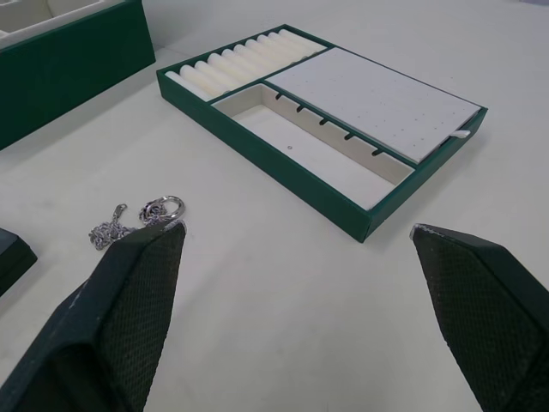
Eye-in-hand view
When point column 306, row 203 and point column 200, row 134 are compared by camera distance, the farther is point column 200, row 134.
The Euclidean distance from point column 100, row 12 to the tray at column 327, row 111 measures 193 mm.
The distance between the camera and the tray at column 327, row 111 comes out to 246 mm.
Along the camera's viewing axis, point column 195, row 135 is 257 mm out.
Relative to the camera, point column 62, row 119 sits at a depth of 262 mm.
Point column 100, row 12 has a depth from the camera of 259 mm.
